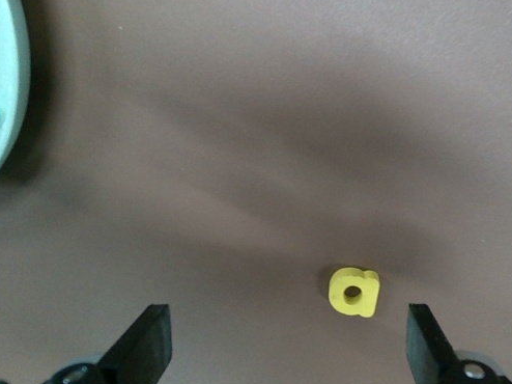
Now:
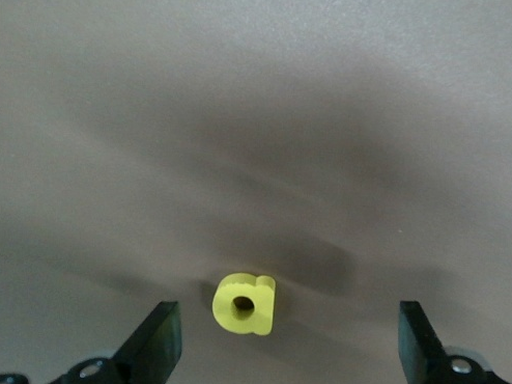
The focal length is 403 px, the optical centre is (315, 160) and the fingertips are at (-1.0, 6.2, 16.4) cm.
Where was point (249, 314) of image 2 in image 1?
[357, 300]
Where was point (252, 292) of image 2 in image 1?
[361, 283]
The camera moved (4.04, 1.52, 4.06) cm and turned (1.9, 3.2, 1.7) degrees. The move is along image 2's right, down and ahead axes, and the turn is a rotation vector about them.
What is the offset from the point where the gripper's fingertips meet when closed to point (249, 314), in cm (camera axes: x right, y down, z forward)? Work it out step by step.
Same point in image 1: (357, 300)
Lens distortion: small
With the camera's turn undone = (357, 300) rotated by (-1.9, -3.2, -1.7) degrees = (339, 313)
Disparity in x = 339 - 249 = 90 px
Pixels from centre = 339 - 315 = 24 px
Depth = (focal length * move right - pixels from centre * move ahead) / disparity = (403 * 4.04 - 24 * 4.06) / 90 = (1628.12 - 97.44) / 90 = 1530.68 / 90 = 17.0 cm
Right of the camera = (x - centre x) * depth / focal length = (249 - 315) * 17.0 / 403 = -2.8 cm
Down from the camera = (y - centre y) * depth / focal length = (314 - 160) * 17.0 / 403 = 6.5 cm
From the fingertips = (right, down, depth) - fingertips = (-2.8, 6.5, 17.0) - (-1.0, 6.2, 16.4) = (-1.8, 0.3, 0.6) cm
Is that point where the fingertips would close? maybe
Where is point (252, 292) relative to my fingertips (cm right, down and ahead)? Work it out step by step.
Same point in image 1: (361, 283)
Lens distortion: small
With the camera's turn undone = (361, 283) rotated by (-1.9, -3.2, -1.7) degrees = (343, 296)
Disparity in x = 343 - 252 = 91 px
Pixels from centre = 343 - 315 = 28 px
Depth = (focal length * move right - pixels from centre * move ahead) / disparity = (403 * 4.04 - 28 * 4.06) / 91 = (1628.12 - 113.68) / 91 = 1514.44 / 91 = 16.6 cm
Right of the camera = (x - centre x) * depth / focal length = (252 - 315) * 16.6 / 403 = -2.6 cm
Down from the camera = (y - centre y) * depth / focal length = (292 - 160) * 16.6 / 403 = 5.4 cm
From the fingertips = (right, down, depth) - fingertips = (-2.6, 5.4, 16.6) - (-1.0, 6.2, 16.4) = (-1.6, -0.8, 0.2) cm
Is that point where the fingertips would close? yes
